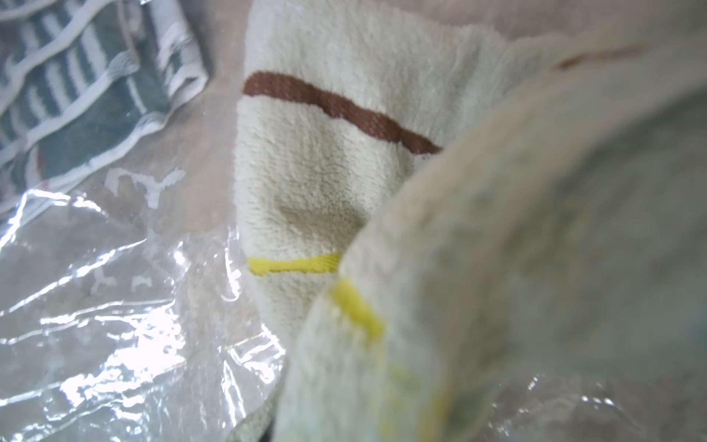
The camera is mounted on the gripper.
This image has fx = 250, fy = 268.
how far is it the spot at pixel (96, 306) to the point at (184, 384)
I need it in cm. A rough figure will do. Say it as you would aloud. seven centimetres
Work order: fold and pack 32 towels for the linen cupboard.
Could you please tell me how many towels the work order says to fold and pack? The work order says to fold and pack 32 towels.
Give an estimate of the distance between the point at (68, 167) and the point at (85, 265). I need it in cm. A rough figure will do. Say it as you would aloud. five centimetres
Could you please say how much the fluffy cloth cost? I can't tell from the photo.
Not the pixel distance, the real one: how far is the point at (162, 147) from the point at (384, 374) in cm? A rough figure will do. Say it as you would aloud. fifteen centimetres
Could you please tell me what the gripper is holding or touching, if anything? I can't clearly make out the gripper in this view, so I can't tell whether it is holding or touching anything.
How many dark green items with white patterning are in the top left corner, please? There is one dark green item with white patterning in the top left corner.
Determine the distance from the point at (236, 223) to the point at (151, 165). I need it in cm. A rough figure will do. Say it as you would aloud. six centimetres
